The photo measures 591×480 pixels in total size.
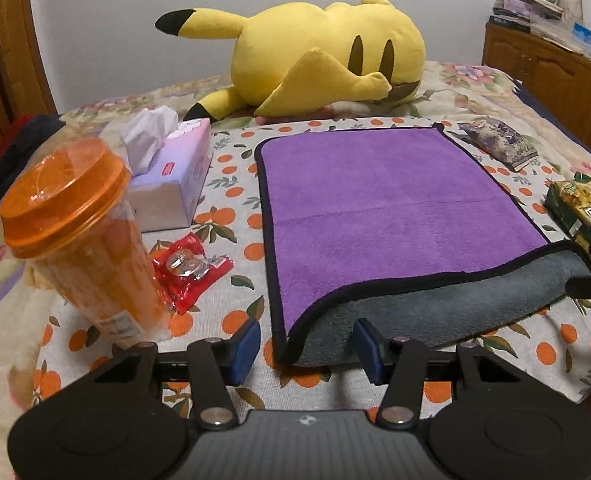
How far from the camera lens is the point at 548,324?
0.186 m

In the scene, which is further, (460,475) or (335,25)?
(335,25)

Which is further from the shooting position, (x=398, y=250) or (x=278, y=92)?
(x=278, y=92)

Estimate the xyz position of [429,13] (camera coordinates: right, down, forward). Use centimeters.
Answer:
(73.3, -129.6, 125.1)

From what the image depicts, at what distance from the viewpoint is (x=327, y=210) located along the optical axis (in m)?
0.294

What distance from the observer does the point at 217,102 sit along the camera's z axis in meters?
0.544

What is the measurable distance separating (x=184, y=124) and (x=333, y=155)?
7.67 inches

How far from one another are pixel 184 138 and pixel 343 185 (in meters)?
0.186

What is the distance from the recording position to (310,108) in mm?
496

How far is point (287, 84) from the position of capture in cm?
44.8

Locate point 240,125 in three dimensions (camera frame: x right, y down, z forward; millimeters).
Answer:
(-100, -208, 522)

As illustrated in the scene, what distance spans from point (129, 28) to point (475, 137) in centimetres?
163.2

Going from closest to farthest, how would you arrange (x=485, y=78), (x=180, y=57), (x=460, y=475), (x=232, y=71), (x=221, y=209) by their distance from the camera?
(x=460, y=475) → (x=221, y=209) → (x=232, y=71) → (x=485, y=78) → (x=180, y=57)

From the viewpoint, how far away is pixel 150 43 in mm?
1205

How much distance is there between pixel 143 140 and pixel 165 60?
57.28 inches

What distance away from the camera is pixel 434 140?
1.356 feet

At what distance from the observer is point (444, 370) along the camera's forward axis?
0.087m

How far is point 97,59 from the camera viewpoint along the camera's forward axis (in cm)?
117.1

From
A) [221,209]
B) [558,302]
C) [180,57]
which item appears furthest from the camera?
[180,57]

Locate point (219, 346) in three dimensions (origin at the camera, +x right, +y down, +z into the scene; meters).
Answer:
(-0.028, 0.038, 0.103)

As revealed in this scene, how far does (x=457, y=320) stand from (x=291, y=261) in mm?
136

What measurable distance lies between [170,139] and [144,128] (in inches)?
2.90

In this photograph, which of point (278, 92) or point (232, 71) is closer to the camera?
point (278, 92)
